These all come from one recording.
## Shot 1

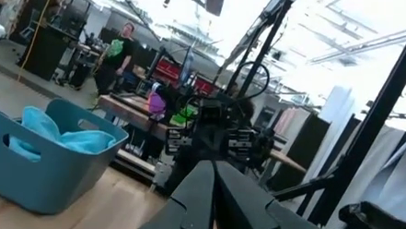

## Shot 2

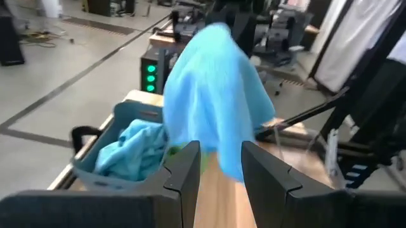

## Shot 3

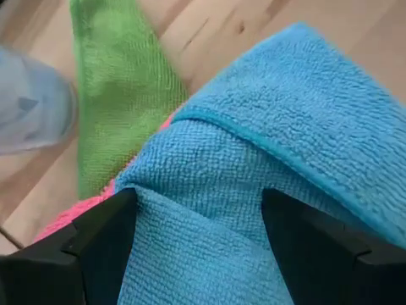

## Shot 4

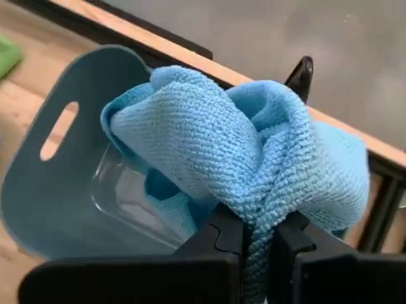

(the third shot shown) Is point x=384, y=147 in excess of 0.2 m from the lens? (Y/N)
N
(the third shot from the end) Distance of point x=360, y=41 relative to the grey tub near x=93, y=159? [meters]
about 3.66 m
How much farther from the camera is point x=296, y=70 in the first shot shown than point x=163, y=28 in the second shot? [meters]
3.57 m
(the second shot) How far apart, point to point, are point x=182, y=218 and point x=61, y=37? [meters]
about 4.58 m
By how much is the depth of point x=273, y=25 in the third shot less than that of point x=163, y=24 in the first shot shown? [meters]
5.45 m
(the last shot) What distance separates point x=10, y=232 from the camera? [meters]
about 0.23 m
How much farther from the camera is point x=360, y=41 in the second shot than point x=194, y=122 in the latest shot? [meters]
2.81 m
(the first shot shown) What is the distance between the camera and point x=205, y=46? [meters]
about 5.49 m
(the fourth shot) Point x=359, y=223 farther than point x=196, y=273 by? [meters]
about 0.29 m
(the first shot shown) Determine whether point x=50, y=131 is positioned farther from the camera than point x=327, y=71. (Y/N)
N
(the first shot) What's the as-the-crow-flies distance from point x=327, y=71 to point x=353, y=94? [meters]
about 0.64 m
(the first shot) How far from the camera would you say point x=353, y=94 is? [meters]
about 4.95 m
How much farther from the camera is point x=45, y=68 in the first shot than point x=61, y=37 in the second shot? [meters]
1.73 m
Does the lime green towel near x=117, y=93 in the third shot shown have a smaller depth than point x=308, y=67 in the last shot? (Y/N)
Y
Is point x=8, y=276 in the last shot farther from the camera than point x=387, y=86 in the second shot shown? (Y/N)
N
